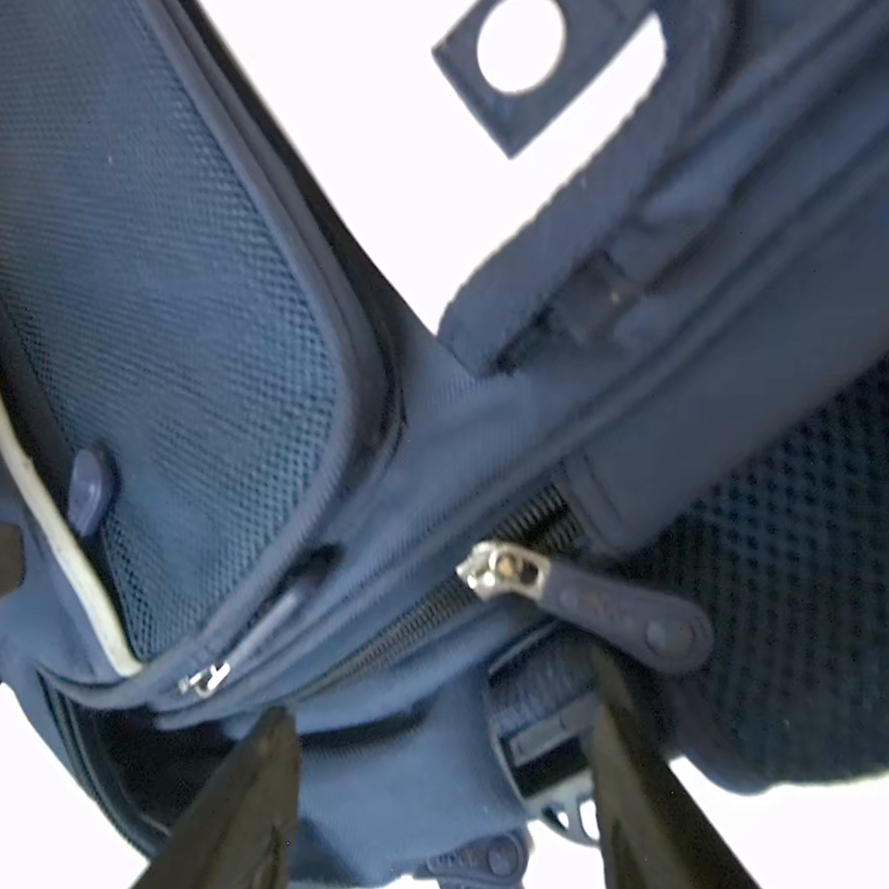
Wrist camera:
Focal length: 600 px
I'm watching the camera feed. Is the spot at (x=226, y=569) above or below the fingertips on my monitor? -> Above
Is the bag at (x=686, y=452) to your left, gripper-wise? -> No
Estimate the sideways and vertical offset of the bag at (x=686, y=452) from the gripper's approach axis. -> 4.2 cm to the right and 3.6 cm up
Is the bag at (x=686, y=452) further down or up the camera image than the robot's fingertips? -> Up
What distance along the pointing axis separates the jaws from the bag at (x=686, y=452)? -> 2.2 cm
